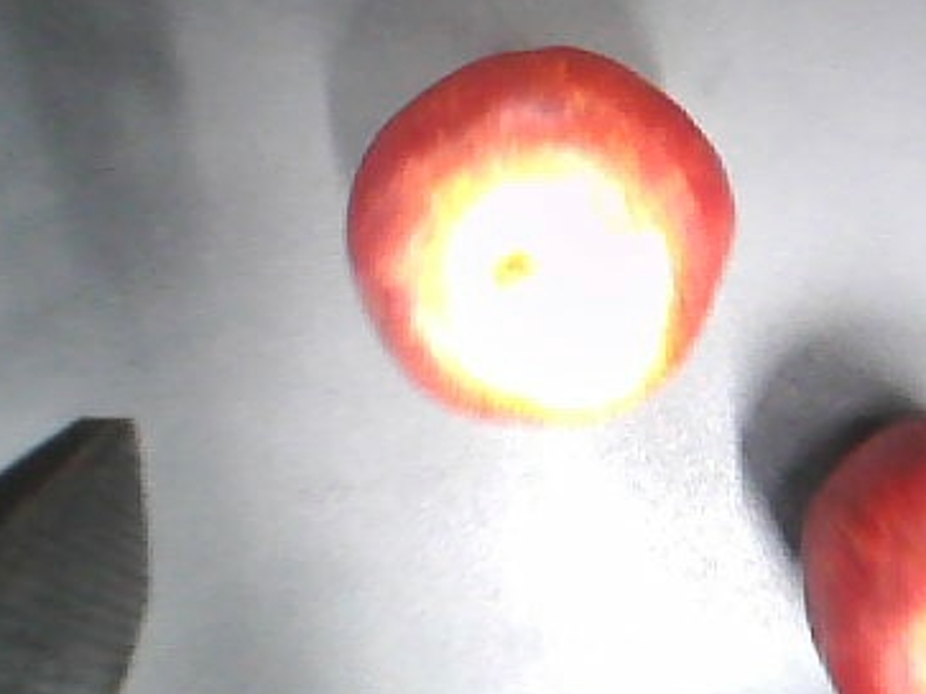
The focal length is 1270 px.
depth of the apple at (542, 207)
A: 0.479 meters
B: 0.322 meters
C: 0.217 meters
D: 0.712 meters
C
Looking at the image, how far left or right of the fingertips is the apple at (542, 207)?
left: 0.005 meters
